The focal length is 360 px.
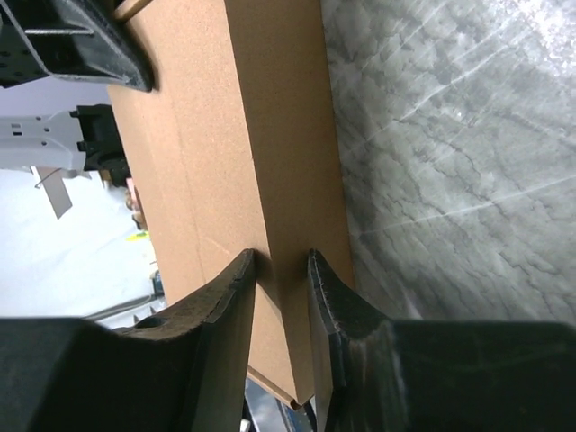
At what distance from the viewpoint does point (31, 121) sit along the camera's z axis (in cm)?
42.7

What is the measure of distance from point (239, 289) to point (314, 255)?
40 mm

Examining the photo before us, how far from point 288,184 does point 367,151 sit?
3.4 centimetres

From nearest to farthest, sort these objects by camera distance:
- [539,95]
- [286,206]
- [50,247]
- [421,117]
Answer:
[539,95]
[421,117]
[286,206]
[50,247]

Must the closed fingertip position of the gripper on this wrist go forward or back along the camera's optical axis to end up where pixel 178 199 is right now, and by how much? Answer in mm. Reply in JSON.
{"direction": "forward", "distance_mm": 33}

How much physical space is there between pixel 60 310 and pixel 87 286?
26.3cm

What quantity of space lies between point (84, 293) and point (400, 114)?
332.3cm

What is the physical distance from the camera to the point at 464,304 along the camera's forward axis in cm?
11.2

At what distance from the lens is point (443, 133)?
0.337ft

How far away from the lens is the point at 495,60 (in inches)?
3.25

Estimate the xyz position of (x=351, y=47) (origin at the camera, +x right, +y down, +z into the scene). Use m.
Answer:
(0.021, -0.062, 0.131)

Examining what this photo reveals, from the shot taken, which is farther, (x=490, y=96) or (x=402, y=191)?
(x=402, y=191)

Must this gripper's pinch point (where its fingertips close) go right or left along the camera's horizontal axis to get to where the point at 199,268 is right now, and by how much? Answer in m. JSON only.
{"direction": "left", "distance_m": 0.046}

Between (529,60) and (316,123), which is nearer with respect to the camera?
(529,60)

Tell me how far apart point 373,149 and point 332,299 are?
0.07 meters

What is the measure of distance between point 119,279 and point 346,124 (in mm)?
3218

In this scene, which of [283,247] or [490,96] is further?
[283,247]

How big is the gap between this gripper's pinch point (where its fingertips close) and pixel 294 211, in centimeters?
2.3

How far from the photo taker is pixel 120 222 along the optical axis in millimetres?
2982

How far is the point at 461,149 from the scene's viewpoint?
98 mm

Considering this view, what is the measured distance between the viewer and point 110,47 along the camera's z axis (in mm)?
158

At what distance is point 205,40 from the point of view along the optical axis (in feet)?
0.40

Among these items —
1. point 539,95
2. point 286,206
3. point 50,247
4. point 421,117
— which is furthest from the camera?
point 50,247

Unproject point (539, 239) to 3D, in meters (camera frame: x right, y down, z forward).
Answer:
(0.059, 0.006, 0.084)

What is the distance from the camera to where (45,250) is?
110.21 inches

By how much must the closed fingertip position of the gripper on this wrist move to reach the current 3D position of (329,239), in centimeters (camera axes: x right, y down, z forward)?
(2.1, -0.7, 0.7)

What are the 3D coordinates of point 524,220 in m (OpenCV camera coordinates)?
(0.057, 0.002, 0.086)
